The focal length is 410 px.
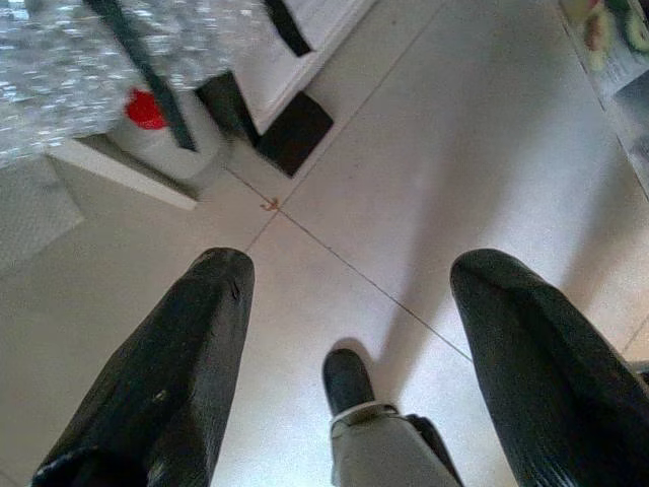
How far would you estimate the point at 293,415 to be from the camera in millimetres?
649

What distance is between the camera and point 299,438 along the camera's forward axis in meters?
0.645

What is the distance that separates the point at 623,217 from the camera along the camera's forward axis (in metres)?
0.670

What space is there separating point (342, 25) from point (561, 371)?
68.9 cm

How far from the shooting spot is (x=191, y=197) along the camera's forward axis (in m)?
0.659

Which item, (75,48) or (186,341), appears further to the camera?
(75,48)

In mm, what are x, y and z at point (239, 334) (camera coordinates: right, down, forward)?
(-19, 20, 90)

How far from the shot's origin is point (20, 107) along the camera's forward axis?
182mm

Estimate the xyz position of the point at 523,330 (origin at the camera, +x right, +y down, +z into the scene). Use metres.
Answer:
(0.034, 0.015, 0.071)

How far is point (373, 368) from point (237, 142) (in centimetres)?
42.6

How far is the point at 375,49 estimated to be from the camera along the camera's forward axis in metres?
0.702

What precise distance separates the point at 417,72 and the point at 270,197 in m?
0.323

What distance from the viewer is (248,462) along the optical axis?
2.093 ft

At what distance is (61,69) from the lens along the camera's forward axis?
173 mm

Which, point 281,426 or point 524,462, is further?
point 281,426

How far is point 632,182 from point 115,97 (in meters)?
0.766
